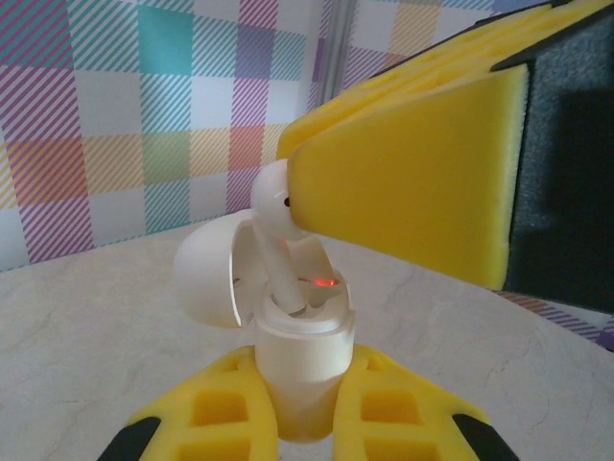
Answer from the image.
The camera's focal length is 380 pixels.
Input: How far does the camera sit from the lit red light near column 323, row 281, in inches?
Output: Approximately 3.4in.
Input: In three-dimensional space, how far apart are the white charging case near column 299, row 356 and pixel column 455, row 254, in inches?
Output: Approximately 1.3in.
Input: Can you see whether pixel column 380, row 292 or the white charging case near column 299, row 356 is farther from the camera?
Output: Pixel column 380, row 292.
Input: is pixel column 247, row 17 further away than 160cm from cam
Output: No.
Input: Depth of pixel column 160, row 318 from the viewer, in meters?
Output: Approximately 0.467m.
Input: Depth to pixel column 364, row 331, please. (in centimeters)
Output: Approximately 50.5cm.
